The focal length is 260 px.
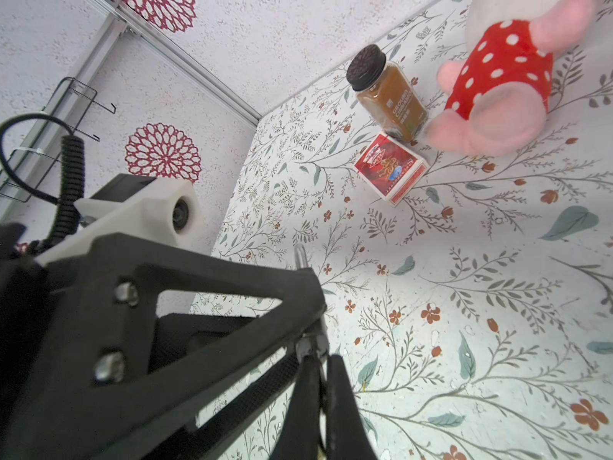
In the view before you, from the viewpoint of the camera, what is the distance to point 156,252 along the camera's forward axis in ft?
0.313

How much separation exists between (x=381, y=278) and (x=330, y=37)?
19.59 inches

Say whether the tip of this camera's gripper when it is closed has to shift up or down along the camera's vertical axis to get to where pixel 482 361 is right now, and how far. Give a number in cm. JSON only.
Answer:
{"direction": "down", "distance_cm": 4.5}

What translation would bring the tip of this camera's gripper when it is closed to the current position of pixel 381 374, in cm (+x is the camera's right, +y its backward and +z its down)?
(6.6, -14.8, 8.0)

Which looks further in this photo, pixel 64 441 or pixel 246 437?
pixel 246 437

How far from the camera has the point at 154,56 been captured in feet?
2.201

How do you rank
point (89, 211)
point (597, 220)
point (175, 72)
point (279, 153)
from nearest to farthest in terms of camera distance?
point (89, 211) < point (597, 220) < point (279, 153) < point (175, 72)

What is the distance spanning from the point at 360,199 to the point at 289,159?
243 mm

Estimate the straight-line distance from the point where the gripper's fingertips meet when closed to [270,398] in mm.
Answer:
30

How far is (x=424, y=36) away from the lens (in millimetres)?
366

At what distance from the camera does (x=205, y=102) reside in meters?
0.752

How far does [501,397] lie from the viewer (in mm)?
174

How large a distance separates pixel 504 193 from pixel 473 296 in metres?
0.091

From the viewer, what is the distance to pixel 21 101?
1.723 ft

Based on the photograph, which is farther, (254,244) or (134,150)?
(134,150)

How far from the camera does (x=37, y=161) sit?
516 mm

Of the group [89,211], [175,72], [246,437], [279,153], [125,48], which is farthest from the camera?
[175,72]

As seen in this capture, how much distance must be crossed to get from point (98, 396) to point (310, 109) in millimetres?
570

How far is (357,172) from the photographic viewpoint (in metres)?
0.338

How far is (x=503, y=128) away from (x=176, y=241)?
0.232m

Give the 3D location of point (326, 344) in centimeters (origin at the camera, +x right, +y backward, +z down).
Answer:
(0.8, -10.5, 4.3)

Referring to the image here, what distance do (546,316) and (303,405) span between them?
0.196 m

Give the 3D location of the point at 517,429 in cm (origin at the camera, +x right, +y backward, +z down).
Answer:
(14.0, -16.3, 12.3)

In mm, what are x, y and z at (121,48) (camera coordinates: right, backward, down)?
(-433, -627, -400)

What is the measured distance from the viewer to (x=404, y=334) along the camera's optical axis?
239mm

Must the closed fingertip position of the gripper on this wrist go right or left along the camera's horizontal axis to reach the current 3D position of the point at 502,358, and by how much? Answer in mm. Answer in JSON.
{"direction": "right", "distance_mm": 138}
